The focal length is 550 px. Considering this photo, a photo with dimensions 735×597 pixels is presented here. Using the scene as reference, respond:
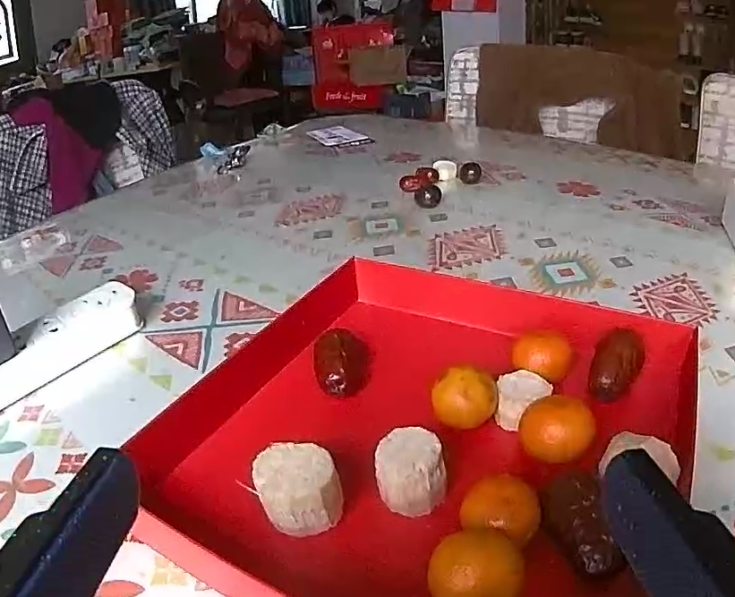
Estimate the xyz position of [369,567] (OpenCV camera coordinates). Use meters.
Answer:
(0.001, 0.112, 0.210)

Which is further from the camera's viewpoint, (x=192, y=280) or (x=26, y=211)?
(x=26, y=211)

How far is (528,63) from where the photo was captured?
968 millimetres

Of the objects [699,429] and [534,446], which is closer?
[534,446]

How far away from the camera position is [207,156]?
2.663 ft

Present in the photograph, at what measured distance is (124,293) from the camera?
38.5 cm

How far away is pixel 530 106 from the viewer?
0.983m

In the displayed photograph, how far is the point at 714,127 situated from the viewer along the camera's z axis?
0.817 metres

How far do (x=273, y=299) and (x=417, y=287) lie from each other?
0.116 metres

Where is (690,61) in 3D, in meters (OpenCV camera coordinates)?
(2.024, -1.481, 2.791)

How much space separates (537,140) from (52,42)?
5.091 m

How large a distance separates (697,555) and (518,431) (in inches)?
7.39

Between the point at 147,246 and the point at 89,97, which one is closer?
the point at 147,246

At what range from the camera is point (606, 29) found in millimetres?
3302

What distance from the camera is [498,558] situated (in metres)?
0.174

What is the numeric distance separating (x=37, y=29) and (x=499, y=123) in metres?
4.907

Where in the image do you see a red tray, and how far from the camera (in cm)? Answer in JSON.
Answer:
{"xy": [232, 396], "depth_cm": 29.6}

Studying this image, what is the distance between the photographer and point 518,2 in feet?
8.310
